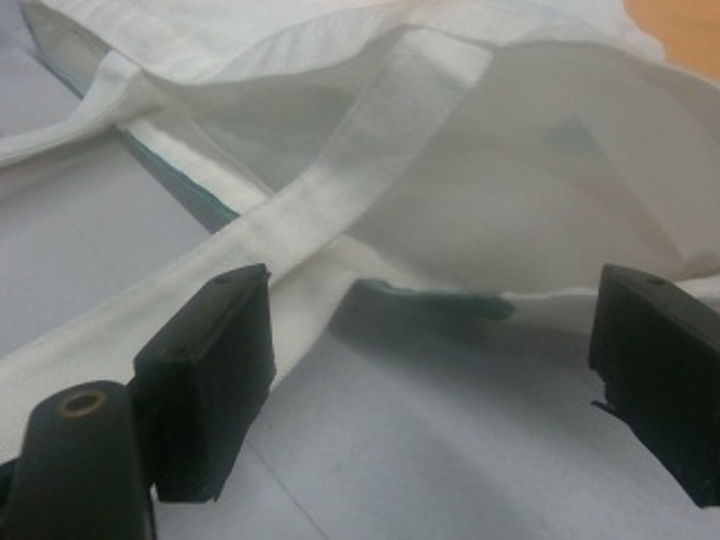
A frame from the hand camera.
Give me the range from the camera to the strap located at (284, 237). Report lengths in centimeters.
~15.2 cm
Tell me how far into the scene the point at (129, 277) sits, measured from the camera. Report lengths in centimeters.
~19.8 cm
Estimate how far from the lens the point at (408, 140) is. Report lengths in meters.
~0.136 m
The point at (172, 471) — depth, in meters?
~0.071 m
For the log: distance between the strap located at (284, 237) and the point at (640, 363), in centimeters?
~10.4 cm
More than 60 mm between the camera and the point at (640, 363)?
Yes
